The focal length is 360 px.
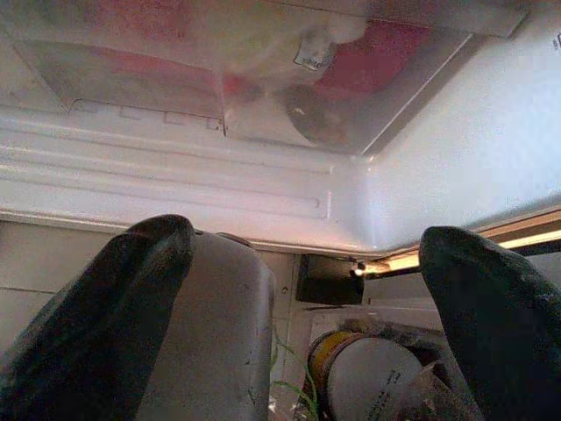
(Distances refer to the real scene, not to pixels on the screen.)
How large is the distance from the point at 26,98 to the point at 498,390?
1.075 ft

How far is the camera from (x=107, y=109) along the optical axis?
0.29m

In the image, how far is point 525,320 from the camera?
63 mm

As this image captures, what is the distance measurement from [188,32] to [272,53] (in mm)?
46

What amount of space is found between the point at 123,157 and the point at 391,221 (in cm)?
22.0

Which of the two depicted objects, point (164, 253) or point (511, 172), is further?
point (511, 172)

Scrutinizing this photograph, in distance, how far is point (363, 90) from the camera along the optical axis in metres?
0.23

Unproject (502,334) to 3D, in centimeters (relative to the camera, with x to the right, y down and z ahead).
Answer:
(4.3, 2.5, 6.8)

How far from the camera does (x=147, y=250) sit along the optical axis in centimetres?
7.2

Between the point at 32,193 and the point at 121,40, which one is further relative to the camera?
the point at 32,193

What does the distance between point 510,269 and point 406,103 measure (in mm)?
198

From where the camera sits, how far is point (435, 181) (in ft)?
0.75

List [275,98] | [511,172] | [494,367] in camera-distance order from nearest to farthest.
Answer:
[494,367]
[511,172]
[275,98]

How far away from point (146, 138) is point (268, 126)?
0.10 metres

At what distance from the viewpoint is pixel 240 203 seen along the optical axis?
0.950ft

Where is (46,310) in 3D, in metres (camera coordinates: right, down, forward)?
(-0.039, 0.018, 0.060)

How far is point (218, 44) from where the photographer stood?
0.20 m

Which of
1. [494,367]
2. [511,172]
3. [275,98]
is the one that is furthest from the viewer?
[275,98]

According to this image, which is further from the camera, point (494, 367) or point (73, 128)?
point (73, 128)

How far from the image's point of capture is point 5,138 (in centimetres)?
27.5

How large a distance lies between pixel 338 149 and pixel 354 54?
0.365ft

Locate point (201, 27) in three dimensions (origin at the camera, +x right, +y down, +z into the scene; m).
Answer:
(-0.042, -0.093, 0.184)

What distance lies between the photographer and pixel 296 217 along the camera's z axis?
29.4cm
